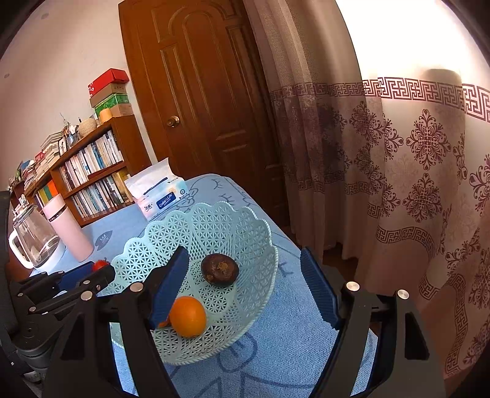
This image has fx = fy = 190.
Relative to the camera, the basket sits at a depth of 218 millimeters.
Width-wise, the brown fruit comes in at 42 millimeters.
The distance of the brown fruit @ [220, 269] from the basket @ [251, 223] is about 65 millimeters.
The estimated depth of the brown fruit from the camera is 195 millimeters.
